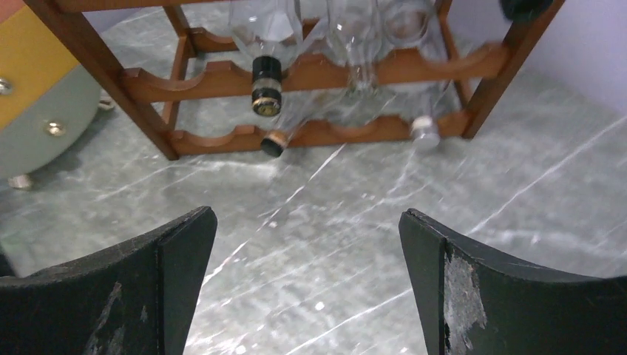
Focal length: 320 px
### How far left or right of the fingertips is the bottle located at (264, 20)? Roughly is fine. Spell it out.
Left by five centimetres

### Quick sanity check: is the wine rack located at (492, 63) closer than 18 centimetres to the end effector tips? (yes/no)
No

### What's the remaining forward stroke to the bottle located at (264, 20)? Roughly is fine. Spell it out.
Twenty-four centimetres

